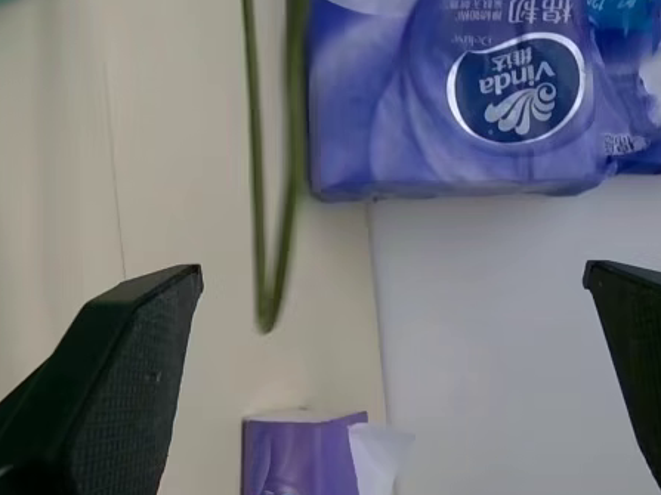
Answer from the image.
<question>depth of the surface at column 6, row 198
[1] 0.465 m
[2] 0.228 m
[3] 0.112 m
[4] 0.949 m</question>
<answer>[2]</answer>
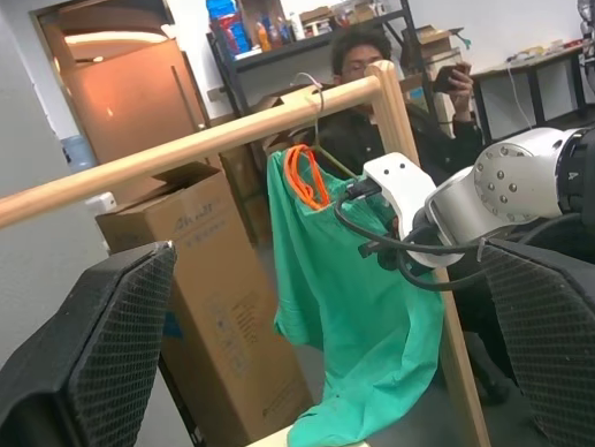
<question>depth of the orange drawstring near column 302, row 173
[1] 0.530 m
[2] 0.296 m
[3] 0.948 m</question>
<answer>[1]</answer>
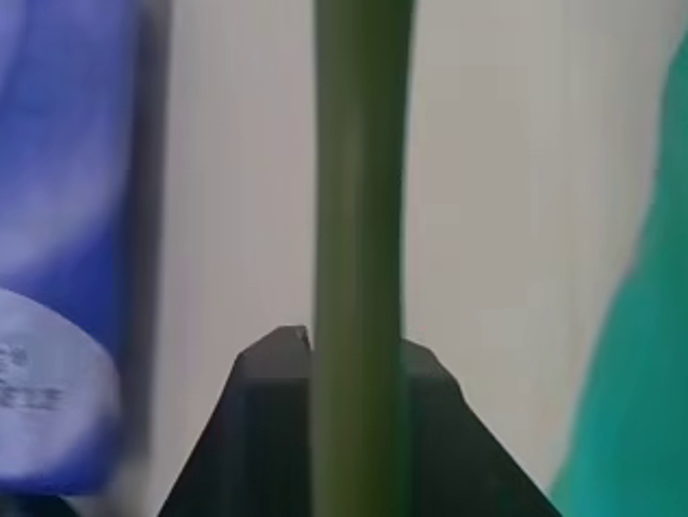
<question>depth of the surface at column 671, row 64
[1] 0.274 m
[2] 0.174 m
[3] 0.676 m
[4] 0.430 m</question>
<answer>[2]</answer>
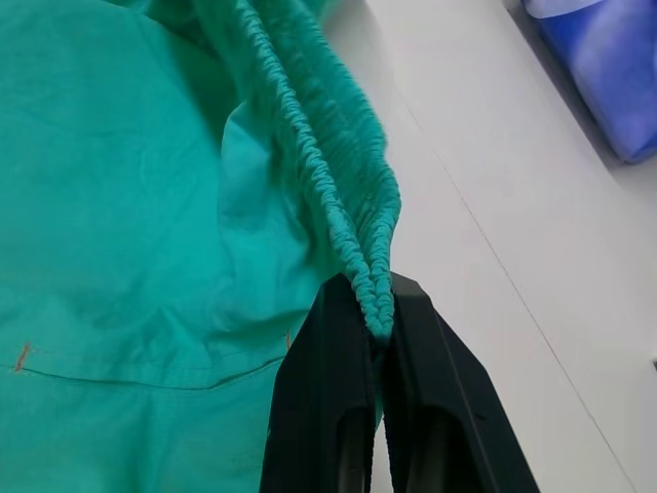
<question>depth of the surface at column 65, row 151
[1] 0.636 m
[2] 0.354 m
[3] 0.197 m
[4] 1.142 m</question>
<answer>[3]</answer>
